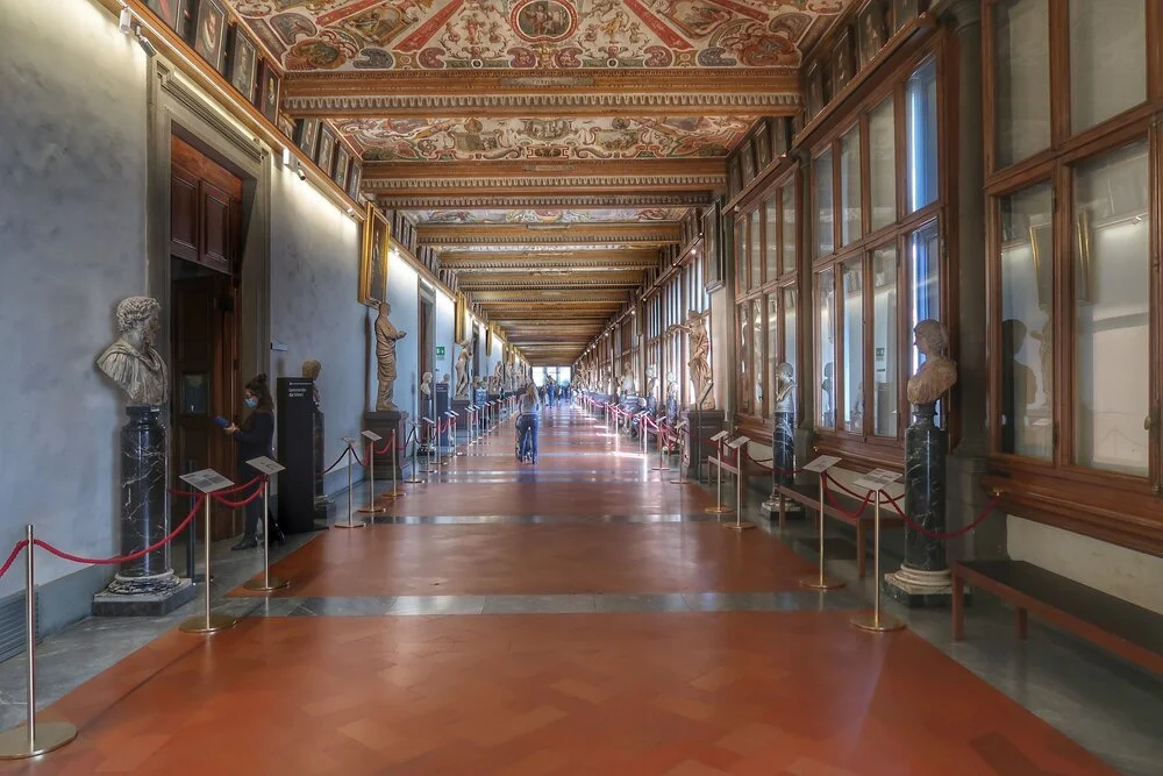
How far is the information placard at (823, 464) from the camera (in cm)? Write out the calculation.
Opposite edges: (802, 468), (841, 459)
Physical size: about 32.7 cm
Apparent size = sqrt((841 - 802)^2 + (468 - 459)^2) = 40 px
Focal length: about 740 px
Distance = focal length * physical size / apparent size = 740 * 32.7 / 40 = 605.0 cm
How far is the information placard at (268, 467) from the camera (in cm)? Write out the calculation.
Opposite edges: (245, 462), (285, 468)
Physical size: about 32.5 cm
Apparent size = sqrt((285 - 245)^2 + (468 - 462)^2) = 40 px
Distance = focal length * physical size / apparent size = 740 * 32.5 / 40 = 601.2 cm
